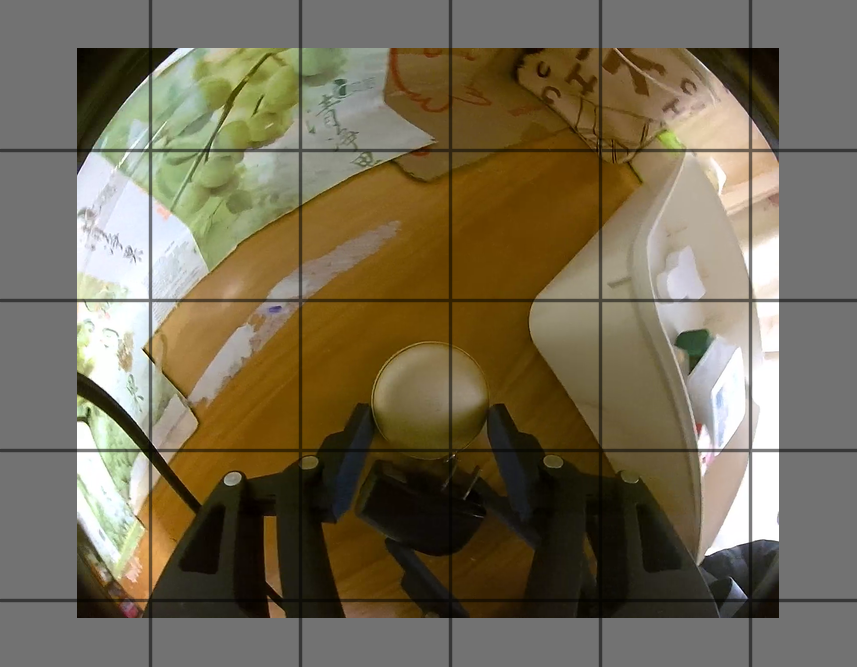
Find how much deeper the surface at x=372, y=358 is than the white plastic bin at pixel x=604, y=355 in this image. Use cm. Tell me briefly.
Looks like 3.7 centimeters.

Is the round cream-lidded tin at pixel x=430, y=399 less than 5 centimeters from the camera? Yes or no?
no

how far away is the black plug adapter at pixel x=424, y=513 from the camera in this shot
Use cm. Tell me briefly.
Roughly 9.9 centimeters.

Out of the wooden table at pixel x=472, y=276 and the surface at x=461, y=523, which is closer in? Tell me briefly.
The surface at x=461, y=523, I think.

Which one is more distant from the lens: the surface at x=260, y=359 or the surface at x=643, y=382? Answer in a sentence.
The surface at x=260, y=359, it's more distant.

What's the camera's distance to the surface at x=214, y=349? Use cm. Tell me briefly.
Looks like 10.8 centimeters.

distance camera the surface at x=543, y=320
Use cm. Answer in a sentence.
It's about 11.9 centimeters away.

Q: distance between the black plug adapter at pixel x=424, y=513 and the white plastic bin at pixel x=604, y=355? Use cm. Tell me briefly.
Looks like 9.8 centimeters.

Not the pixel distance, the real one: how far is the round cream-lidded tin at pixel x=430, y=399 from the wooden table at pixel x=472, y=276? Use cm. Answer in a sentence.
It's about 6.7 centimeters.

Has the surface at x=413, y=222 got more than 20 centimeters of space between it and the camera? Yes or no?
no

